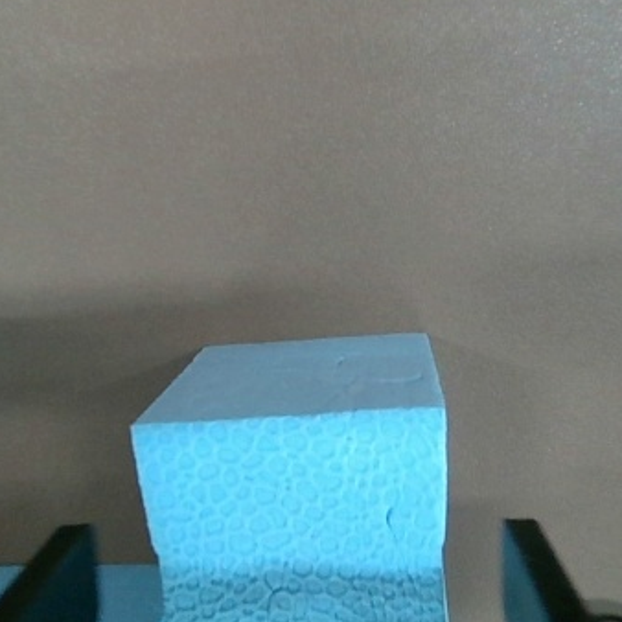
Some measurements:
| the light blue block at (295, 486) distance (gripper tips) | 4.3 cm. |
